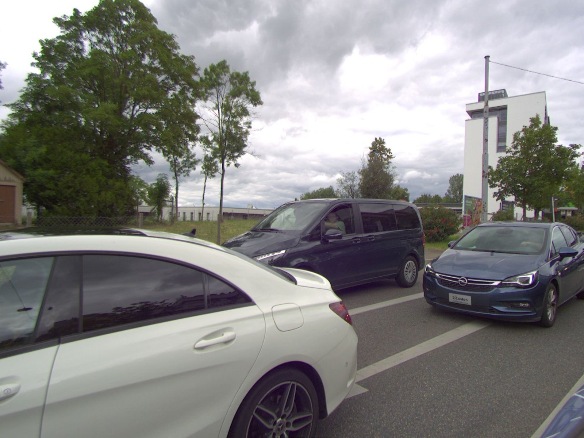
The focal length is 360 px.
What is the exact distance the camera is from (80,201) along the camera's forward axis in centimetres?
2131

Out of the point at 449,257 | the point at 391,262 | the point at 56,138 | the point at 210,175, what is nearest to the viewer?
the point at 449,257

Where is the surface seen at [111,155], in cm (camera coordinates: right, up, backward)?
(-1203, 409, -2423)

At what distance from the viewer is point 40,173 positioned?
19606 millimetres

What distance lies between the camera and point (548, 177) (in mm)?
25168

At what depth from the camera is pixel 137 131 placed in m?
22.9

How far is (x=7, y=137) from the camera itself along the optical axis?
20126mm

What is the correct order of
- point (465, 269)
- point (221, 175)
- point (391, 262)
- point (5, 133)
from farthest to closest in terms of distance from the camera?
1. point (221, 175)
2. point (5, 133)
3. point (391, 262)
4. point (465, 269)

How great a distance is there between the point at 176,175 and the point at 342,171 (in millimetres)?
29149

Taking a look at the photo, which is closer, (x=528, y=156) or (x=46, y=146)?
(x=46, y=146)

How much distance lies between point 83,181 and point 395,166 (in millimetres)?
53686

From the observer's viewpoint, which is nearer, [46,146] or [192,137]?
[46,146]

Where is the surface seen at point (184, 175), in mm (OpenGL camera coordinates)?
(-11689, 4511, -39510)

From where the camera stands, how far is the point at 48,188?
2140 centimetres

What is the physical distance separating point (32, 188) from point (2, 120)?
11.8ft

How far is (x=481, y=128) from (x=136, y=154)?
69.6 meters

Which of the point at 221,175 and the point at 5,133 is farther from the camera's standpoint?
the point at 221,175

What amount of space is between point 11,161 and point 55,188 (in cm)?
235

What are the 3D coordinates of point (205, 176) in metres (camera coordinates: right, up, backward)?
(-9.65, 4.55, -40.70)

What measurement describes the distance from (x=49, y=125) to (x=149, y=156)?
5698 mm

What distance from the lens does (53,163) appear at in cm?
2028

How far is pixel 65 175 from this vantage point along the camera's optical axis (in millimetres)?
20471

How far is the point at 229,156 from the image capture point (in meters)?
31.9
